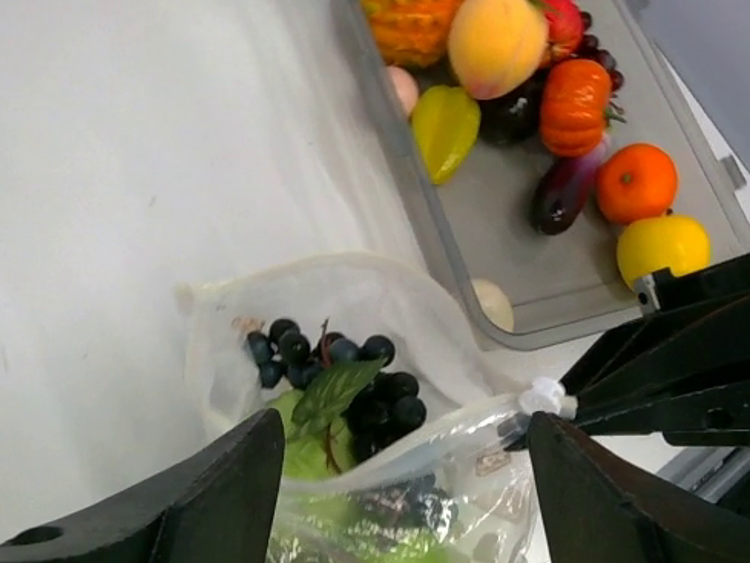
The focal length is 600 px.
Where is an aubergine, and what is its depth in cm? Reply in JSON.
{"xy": [560, 197], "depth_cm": 53.3}
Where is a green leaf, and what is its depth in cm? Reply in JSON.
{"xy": [342, 381], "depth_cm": 29.4}
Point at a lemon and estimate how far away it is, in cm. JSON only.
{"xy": [672, 243], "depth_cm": 52.1}
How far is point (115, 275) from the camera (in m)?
0.43
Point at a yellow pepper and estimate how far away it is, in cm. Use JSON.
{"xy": [444, 114], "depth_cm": 51.7}
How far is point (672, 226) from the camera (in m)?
0.53
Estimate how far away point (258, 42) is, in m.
0.54
